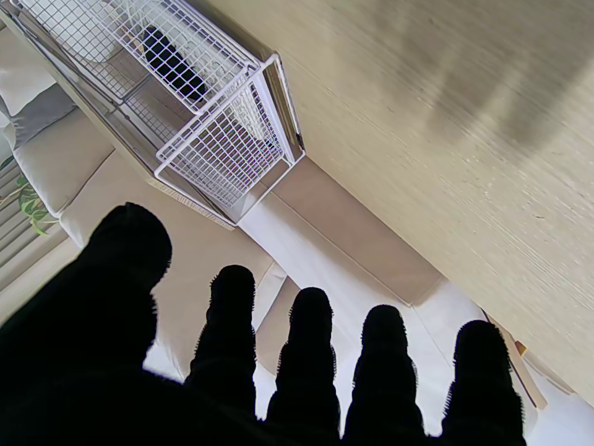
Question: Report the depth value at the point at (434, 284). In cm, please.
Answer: 50.0 centimeters

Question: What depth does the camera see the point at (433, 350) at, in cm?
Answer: 49.7 centimeters

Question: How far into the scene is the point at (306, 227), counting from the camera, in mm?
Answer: 538 millimeters

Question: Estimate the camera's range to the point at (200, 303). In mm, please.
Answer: 534 millimeters

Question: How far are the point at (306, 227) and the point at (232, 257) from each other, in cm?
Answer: 13.2 centimeters

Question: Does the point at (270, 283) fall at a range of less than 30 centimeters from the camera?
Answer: no

